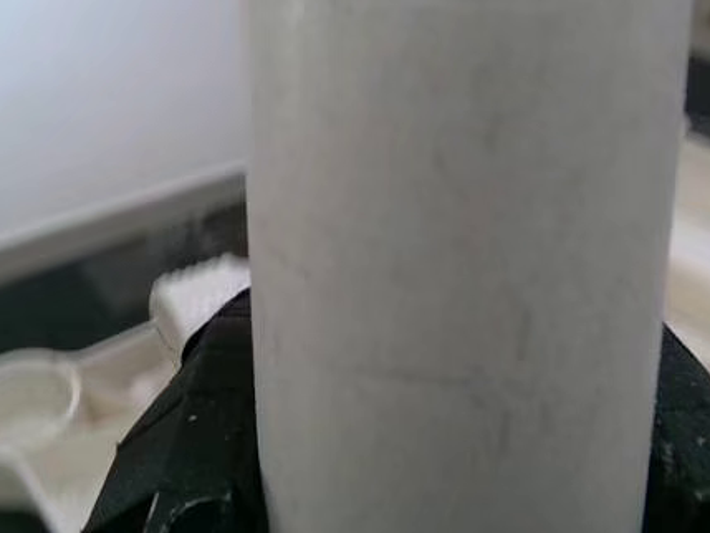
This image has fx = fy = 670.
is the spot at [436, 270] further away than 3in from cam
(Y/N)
N.
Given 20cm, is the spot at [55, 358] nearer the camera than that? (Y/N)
N.
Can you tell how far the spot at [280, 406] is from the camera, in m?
0.059m.
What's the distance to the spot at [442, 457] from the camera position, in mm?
54mm.
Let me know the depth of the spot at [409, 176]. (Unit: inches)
2.0in.
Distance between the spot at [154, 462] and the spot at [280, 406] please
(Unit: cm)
1.3cm.
